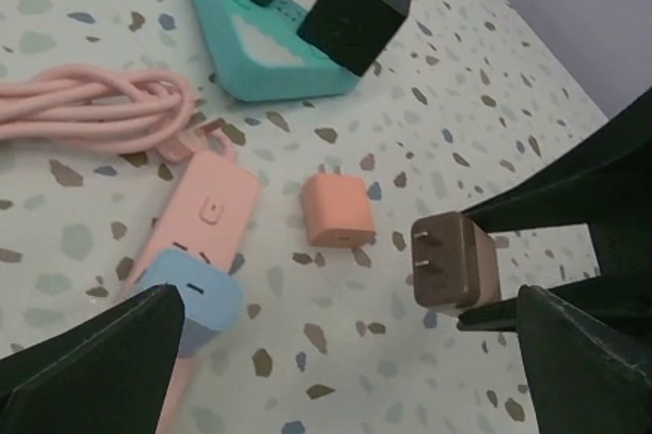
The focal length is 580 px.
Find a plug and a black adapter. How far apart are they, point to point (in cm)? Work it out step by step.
Plug: pixel (453, 254), depth ≈ 24.9 cm
Black adapter: pixel (360, 9), depth ≈ 40.3 cm
Offset across the image ≈ 16.2 cm
Depth offset = 40.3 - 24.9 = 15.4 cm
Total distance = √(offset across the image² + depth offset²) = √(16.2² + 15.4²) = 22.4 cm
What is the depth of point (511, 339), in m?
0.442
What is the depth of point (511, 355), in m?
0.433
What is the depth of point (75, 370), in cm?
9.3
